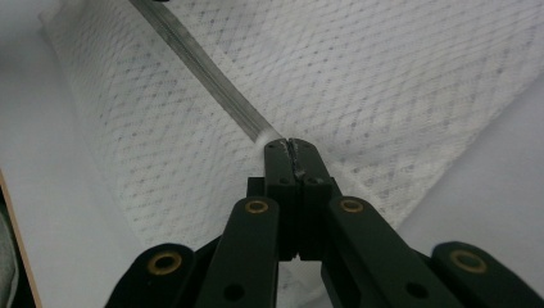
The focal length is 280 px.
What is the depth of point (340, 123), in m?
0.110
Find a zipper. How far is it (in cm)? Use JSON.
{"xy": [205, 71], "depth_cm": 15.9}
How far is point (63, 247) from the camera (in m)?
0.152
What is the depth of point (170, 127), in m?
0.154
